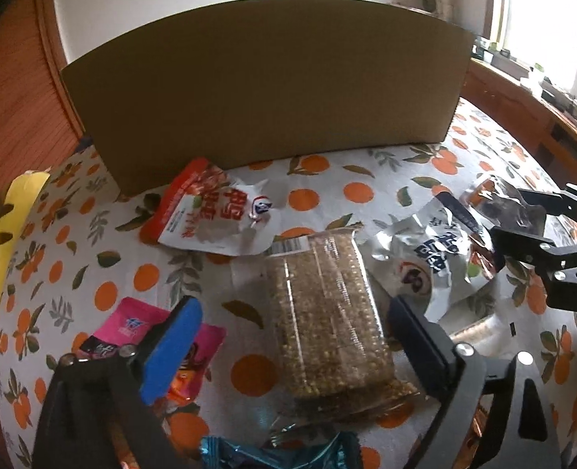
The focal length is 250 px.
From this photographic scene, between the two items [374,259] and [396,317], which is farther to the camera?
[374,259]

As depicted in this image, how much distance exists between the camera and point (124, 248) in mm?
142

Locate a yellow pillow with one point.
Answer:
[3, 246]

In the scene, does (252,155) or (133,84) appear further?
(252,155)

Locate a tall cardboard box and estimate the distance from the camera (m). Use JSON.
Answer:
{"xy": [266, 86], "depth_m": 0.132}

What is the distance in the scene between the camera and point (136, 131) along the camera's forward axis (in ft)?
0.430

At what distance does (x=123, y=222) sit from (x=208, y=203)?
0.079 meters

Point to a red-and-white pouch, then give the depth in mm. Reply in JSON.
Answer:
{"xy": [214, 214], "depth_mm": 137}

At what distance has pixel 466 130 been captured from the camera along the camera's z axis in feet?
0.729

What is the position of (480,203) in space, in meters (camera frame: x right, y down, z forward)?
(0.148, -0.023, 0.145)

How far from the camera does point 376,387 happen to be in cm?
7.8

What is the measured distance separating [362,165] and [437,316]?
0.123m

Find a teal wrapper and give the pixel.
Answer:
(282,461)

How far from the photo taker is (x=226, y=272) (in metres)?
0.130

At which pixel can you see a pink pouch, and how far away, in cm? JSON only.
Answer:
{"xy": [127, 321], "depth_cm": 10.8}

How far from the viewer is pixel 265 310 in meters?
0.116

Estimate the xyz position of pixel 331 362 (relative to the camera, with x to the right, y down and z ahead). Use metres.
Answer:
(0.016, 0.047, 0.080)

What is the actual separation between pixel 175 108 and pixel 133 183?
0.244 ft

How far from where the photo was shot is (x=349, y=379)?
0.077 m

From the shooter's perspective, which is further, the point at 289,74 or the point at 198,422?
the point at 289,74

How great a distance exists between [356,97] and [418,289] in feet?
0.436

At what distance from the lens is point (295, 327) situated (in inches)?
3.53
